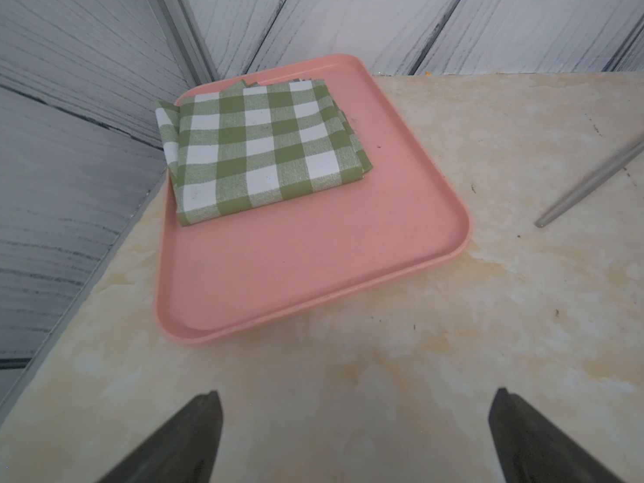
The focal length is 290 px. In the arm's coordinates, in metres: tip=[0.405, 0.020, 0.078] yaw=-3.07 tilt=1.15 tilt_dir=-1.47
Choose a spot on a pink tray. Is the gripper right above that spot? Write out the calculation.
Pink tray: at (304, 268)
Going straight down, the gripper lands at: (352, 430)
Gap right in the image ≈ -0.031 m
Gap up in the image ≈ 0.088 m
Image right, in the arm's axes = (cos(yaw), sin(yaw)) = (cos(-3.07), sin(-3.07)) = (-0.997, -0.072)
Image up, in the arm's axes = (-sin(yaw), cos(yaw)) = (0.072, -0.997)
Move = gap right * image right + gap up * image up = -0.031 * (-0.997, -0.072) + 0.088 * (0.072, -0.997) = (0.037, -0.086) m
Goal = tip + move = (0.405, 0.020) + (0.037, -0.086) = (0.442, -0.066) m
Distance to move = sqrt(0.037^2 + (-0.086)^2) = 0.094 m
Lined up (within 0.02 m)? 0.094 >= 0.02, so no
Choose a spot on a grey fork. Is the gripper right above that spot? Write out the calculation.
Grey fork: at (620, 159)
Going straight down, the gripper lands at: (352, 430)
Gap right in the image ≈ 0.224 m
Gap up in the image ≈ 0.175 m
Image right, in the arm's axes = (cos(yaw), sin(yaw)) = (cos(-3.07), sin(-3.07)) = (-0.997, -0.072)
Image up, in the arm's axes = (-sin(yaw), cos(yaw)) = (0.072, -0.997)
Move = gap right * image right + gap up * image up = 0.224 * (-0.997, -0.072) + 0.175 * (0.072, -0.997) = (-0.211, -0.191) m
Goal = tip + move = (0.405, 0.020) + (-0.211, -0.191) = (0.194, -0.171) m
Distance to move = sqrt((-0.211)^2 + (-0.191)^2) = 0.285 m
Lined up (within 0.02 m)? 0.285 >= 0.02, so no
